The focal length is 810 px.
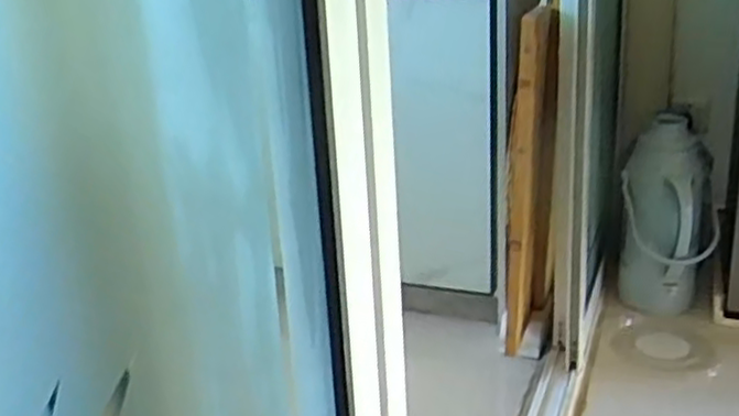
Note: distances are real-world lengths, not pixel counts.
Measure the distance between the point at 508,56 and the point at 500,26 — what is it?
0.068m

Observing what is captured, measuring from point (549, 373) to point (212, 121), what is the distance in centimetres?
130.1

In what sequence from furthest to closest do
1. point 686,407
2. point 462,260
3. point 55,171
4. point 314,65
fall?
point 462,260, point 686,407, point 314,65, point 55,171

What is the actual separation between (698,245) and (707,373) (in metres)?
0.285

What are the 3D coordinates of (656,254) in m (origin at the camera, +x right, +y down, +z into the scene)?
(0.584, 0.095, 1.660)

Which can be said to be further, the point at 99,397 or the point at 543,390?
the point at 543,390

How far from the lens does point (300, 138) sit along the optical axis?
1.226ft

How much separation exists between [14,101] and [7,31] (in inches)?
0.84

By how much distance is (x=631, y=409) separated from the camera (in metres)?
1.407

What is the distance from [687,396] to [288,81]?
131.0 cm

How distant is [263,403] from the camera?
0.367 meters

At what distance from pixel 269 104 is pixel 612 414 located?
3.985 ft

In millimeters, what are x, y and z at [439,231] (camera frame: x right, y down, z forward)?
(142, 48, 1645)

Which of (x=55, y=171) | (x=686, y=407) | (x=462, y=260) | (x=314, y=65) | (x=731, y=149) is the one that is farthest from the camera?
(x=731, y=149)

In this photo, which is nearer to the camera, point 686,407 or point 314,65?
point 314,65

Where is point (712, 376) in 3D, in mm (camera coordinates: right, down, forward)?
(627, 309, 1498)

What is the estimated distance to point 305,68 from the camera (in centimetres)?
36.6

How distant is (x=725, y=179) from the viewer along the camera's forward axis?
192.4 cm

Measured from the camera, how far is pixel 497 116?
1.634 meters

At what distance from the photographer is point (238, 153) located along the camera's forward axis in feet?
1.068

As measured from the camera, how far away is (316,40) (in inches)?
14.45

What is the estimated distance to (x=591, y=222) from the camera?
1.574 metres

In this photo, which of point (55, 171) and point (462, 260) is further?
point (462, 260)
